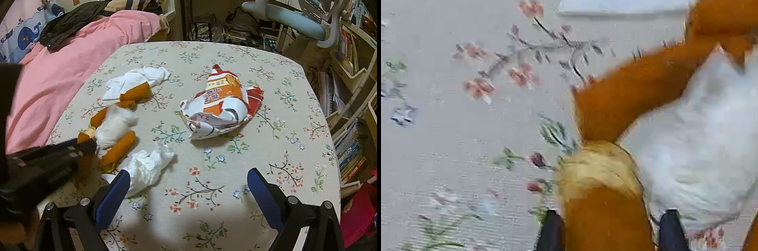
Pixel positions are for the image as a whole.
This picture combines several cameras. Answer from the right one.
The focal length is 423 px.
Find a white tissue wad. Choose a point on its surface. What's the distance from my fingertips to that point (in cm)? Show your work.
Where the fingertips would meet: pixel (605, 228), depth ≈ 13.1 cm
White tissue wad: pixel (712, 139), depth ≈ 13.6 cm
Forward = object depth - fingertip depth = 13.6 - 13.1 = 0.5 cm
Right of the fingertips ≈ 3.5 cm
Down from the fingertips ≈ -2.8 cm
Total distance = √(forward² + right² + down²) = √(0.5² + 3.5² + (-2.8)²) = 4.5 cm
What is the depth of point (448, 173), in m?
0.136
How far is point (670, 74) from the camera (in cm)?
14.6
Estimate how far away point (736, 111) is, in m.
0.140
